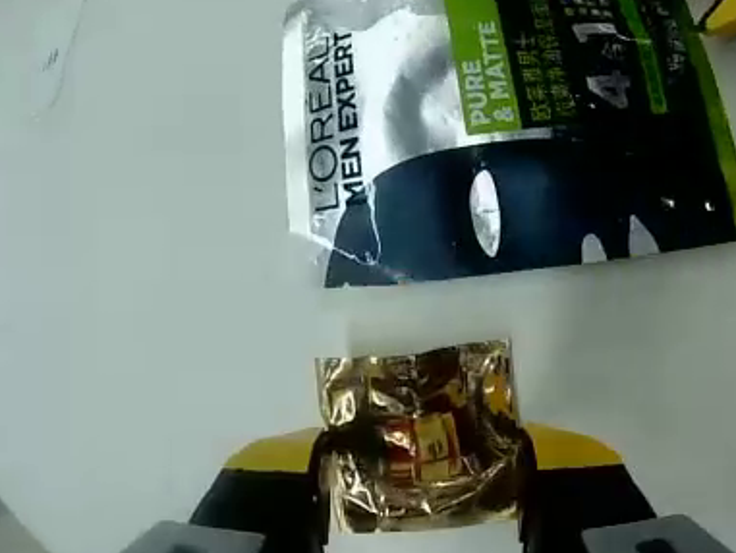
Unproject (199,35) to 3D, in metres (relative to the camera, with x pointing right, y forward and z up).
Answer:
(-0.082, 0.155, 0.109)

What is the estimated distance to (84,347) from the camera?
192mm

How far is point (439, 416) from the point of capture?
0.104m

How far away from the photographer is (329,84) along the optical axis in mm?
135

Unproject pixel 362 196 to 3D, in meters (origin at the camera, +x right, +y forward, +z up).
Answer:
(-0.002, 0.132, 0.026)

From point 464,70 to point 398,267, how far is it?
69 mm

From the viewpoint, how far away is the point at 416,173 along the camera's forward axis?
0.414ft

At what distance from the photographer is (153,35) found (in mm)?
166

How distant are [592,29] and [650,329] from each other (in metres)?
0.103

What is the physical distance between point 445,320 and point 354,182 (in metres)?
0.054

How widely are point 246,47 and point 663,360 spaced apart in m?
0.198

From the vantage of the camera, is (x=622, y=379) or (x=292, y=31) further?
(x=292, y=31)

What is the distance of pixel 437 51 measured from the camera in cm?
12.2

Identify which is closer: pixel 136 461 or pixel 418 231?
pixel 418 231

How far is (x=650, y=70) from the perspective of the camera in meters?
0.099

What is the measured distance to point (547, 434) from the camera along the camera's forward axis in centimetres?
9.3

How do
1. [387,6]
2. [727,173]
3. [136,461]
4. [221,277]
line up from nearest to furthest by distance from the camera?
1. [727,173]
2. [387,6]
3. [221,277]
4. [136,461]

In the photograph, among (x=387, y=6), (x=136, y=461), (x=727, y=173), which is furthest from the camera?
(x=136, y=461)

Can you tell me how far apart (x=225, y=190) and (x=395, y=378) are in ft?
0.320

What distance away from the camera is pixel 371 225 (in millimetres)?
132

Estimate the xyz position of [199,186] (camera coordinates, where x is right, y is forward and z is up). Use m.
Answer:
(-0.070, 0.156, 0.035)

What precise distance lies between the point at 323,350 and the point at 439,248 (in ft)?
0.178
